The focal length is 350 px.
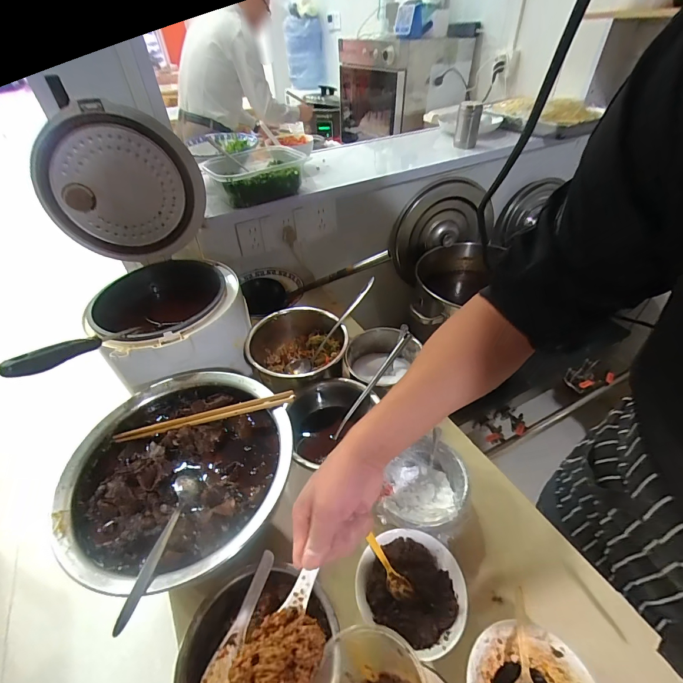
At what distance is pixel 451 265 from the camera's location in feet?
3.830

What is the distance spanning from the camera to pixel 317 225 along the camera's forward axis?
894 millimetres

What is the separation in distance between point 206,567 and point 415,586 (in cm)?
25.8

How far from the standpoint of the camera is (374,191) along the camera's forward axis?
2.981 ft

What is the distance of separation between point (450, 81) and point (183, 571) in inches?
86.40

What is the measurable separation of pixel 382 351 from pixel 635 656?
0.551 metres

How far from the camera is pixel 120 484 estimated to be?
439 mm

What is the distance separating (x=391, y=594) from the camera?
443mm

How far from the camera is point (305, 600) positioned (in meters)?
0.326

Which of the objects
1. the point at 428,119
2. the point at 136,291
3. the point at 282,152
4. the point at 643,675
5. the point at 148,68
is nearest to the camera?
the point at 643,675

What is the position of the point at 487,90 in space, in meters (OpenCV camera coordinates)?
(0.668, -1.146, 1.610)

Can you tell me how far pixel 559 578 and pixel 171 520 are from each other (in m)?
0.510

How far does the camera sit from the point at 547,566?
486 millimetres

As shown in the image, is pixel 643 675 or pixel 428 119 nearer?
pixel 643 675

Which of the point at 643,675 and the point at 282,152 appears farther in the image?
the point at 282,152

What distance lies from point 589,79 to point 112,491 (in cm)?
176.7

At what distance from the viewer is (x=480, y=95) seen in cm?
161.0

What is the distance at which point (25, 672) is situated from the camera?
3.096 ft

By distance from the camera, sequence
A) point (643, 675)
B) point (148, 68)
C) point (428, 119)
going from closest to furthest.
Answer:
point (643, 675) → point (148, 68) → point (428, 119)

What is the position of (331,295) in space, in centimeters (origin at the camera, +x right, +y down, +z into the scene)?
(-2.5, -11.9, 90.8)

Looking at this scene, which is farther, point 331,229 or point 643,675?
point 331,229

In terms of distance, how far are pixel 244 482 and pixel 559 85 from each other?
1.578 m

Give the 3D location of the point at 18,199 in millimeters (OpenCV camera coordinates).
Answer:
(-990, -434, 1081)
